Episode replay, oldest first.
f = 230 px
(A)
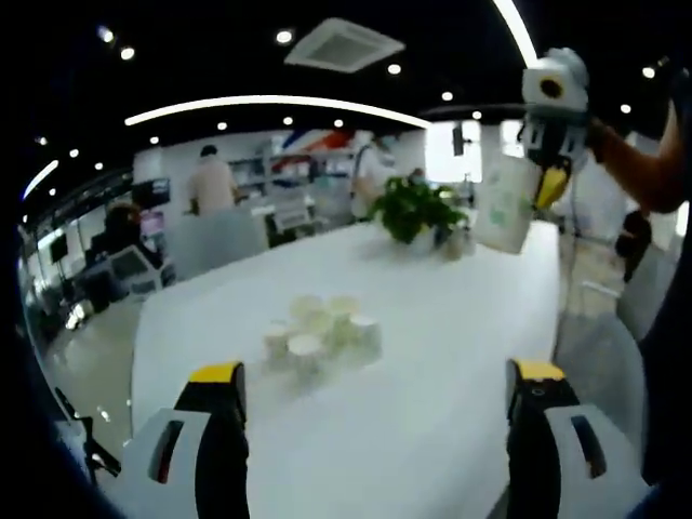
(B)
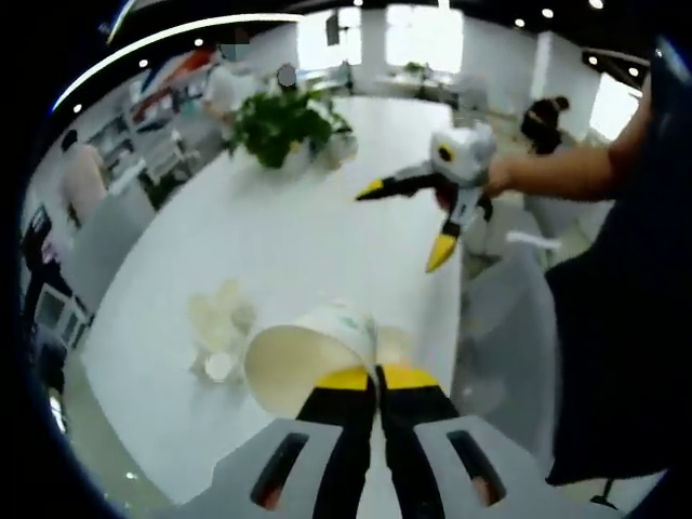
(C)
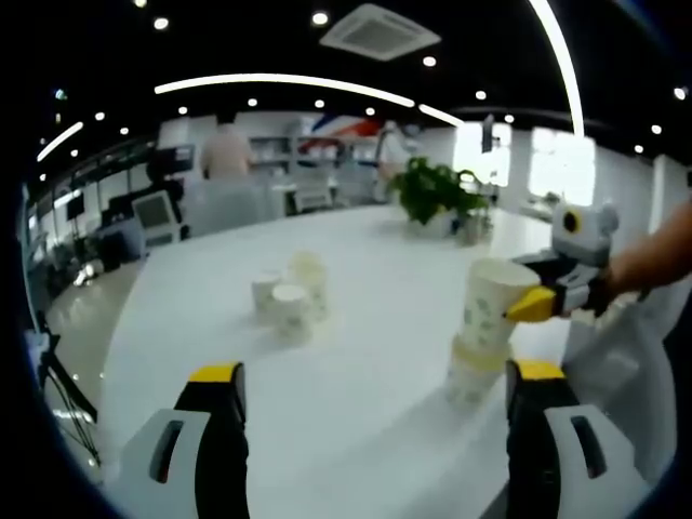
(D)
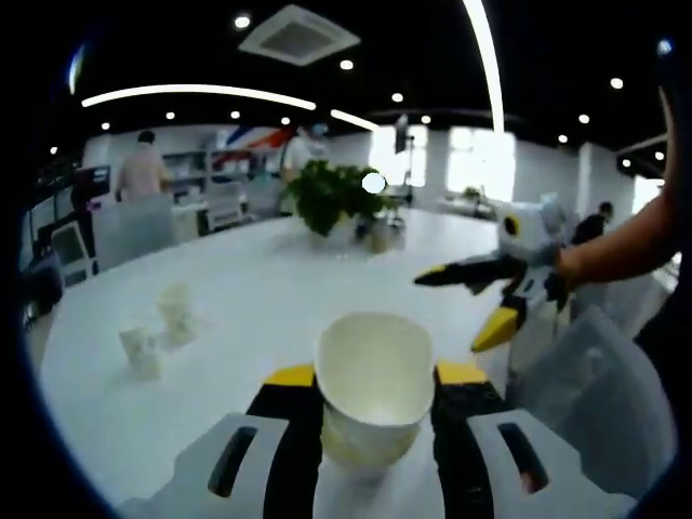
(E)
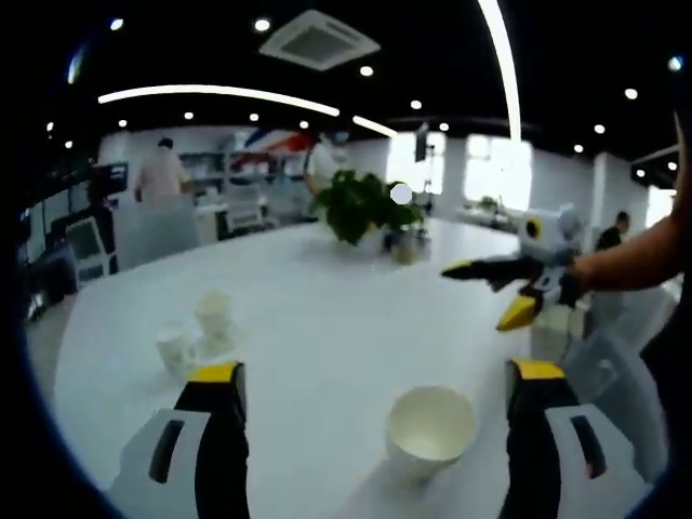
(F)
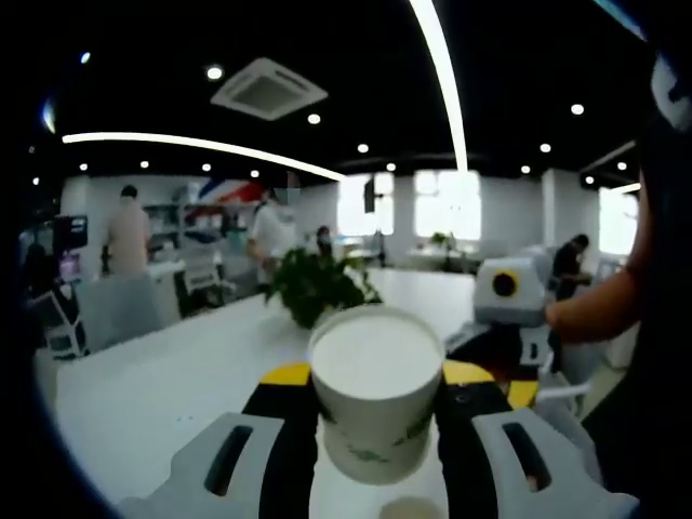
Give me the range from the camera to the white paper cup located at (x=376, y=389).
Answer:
7 cm.
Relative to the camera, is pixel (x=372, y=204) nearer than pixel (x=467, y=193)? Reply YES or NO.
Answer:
YES.
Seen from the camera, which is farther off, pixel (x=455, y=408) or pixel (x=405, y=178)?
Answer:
Pixel (x=405, y=178).
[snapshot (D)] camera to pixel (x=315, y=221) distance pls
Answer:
71 cm.
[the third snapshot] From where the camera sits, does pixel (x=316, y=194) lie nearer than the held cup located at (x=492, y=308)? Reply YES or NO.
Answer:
NO.
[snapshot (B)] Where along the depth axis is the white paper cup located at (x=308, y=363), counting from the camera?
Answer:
9 cm.
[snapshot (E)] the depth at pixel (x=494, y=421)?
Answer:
22 cm.
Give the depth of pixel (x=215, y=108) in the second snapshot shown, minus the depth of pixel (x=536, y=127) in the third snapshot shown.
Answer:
-268 cm.
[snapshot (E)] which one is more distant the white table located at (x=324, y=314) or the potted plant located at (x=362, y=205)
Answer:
The potted plant.
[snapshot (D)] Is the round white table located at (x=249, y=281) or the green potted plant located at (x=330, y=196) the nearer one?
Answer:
The round white table.
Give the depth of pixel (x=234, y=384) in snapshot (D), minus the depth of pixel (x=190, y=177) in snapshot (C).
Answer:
-185 cm.
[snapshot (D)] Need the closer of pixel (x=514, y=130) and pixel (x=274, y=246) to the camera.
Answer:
Pixel (x=274, y=246).
